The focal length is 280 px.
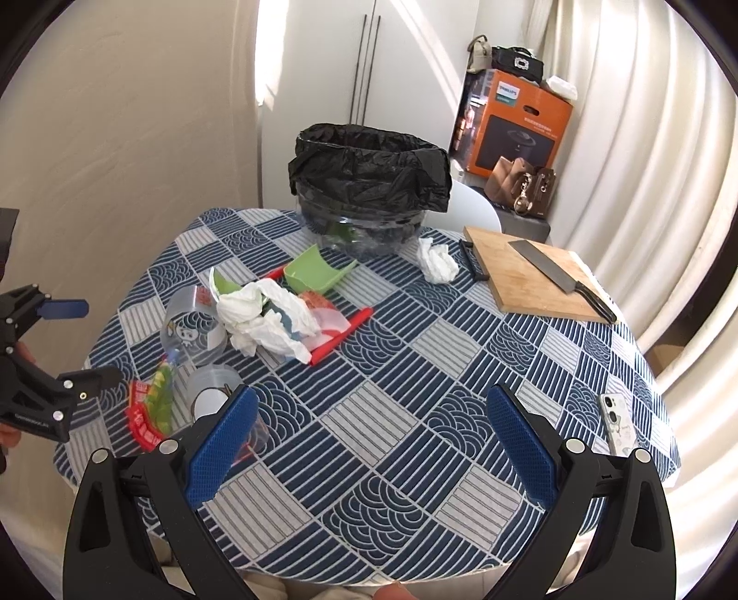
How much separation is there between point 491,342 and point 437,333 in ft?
0.276

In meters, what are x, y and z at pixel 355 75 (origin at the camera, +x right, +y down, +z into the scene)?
(-0.060, -1.112, 1.033)

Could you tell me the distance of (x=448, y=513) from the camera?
209 millimetres

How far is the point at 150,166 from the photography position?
1.657 ft

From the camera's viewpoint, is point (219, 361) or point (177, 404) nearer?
point (177, 404)

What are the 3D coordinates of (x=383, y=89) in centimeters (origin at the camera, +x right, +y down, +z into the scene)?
(7.8, -105.8, 108.7)

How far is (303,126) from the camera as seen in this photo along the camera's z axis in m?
1.217

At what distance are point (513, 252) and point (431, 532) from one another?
1.752ft

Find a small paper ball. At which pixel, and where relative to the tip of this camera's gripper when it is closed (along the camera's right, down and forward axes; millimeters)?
[436, 261], offset (102, -106, 291)

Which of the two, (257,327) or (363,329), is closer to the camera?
(257,327)

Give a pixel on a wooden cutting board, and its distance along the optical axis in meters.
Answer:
(535,277), 0.487 meters

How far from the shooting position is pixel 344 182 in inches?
13.88

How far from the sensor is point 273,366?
0.305m

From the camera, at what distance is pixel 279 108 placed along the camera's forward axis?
113.4cm

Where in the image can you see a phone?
(615,422)

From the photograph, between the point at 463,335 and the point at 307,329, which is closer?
the point at 307,329

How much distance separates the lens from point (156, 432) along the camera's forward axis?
193 millimetres

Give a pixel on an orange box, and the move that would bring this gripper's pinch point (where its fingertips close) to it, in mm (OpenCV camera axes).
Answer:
(516, 124), offset (654, -835, 804)

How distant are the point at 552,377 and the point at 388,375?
24.7 centimetres

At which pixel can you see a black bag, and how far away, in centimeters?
(369, 184), 35.2 centimeters

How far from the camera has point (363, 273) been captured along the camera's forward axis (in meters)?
0.444

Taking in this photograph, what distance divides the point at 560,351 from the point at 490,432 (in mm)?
213
